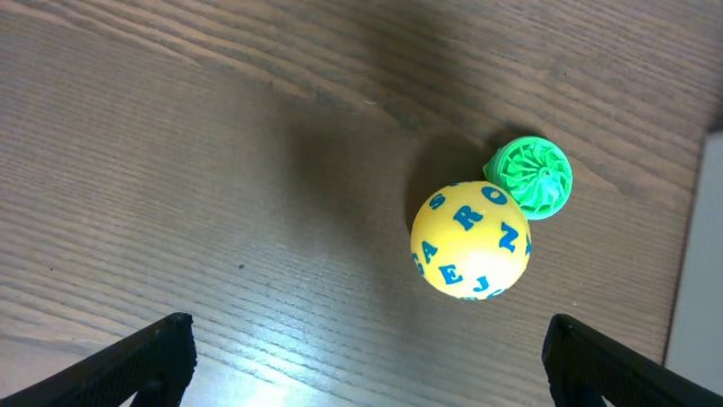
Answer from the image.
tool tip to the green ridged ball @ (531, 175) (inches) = 7
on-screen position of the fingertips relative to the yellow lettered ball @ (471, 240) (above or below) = below
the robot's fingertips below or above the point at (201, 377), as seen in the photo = above
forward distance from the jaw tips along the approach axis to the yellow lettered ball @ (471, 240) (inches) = 3
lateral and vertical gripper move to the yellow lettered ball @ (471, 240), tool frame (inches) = 2 right, 1 down
